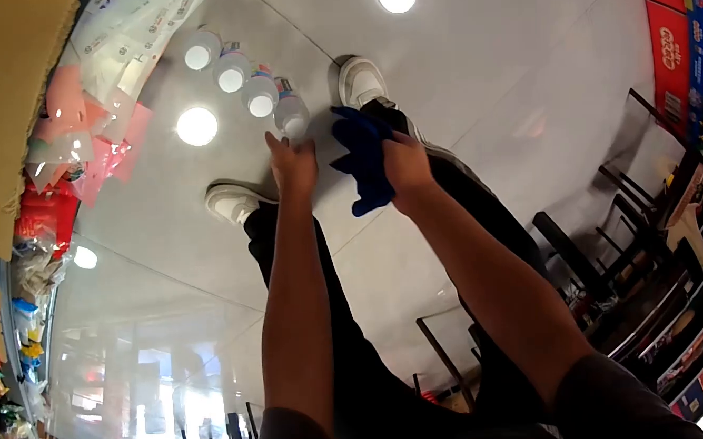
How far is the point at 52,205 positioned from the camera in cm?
40.9

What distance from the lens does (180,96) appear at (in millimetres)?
597

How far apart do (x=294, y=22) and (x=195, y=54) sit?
0.273 meters

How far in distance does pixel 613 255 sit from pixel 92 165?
3271 mm

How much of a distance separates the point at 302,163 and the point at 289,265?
15.9 centimetres

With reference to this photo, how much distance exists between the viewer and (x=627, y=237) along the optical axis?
182.0 cm

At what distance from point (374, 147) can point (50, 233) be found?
0.648 metres

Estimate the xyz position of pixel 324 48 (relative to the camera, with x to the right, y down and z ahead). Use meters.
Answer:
(-0.054, -0.360, 0.613)

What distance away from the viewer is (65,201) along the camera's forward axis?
43.3 cm

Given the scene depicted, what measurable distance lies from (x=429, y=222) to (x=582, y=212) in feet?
7.988

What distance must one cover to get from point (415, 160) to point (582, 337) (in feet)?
0.951

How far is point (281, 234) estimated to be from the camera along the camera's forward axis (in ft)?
1.415

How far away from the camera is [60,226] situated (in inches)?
16.79

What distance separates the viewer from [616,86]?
0.943 m

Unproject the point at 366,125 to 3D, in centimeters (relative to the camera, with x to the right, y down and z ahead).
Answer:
(2.3, -13.6, 45.5)

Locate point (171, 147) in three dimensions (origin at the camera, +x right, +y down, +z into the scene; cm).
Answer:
(-42.4, -16.9, 66.4)

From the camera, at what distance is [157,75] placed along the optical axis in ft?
1.744

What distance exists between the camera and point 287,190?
460mm
